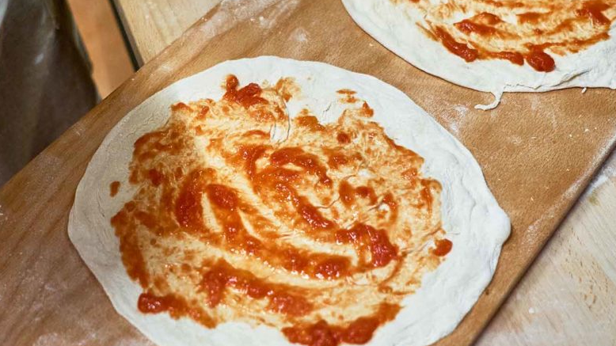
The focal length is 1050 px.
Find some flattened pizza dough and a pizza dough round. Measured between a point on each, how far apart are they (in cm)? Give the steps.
Flattened pizza dough: at (287, 224), depth ≈ 68.0 cm
Pizza dough round: at (265, 343), depth ≈ 63.1 cm
Difference in the image plane ≈ 6.8 cm
Depth difference = 68.0 - 63.1 = 4.9 cm
Distance = sqrt(difference in the image plane^2 + depth difference^2) = sqrt(6.8^2 + 4.9^2) = 8.4 cm
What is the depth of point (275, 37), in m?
0.79
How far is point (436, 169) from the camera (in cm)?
70.5
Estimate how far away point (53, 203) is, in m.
0.69
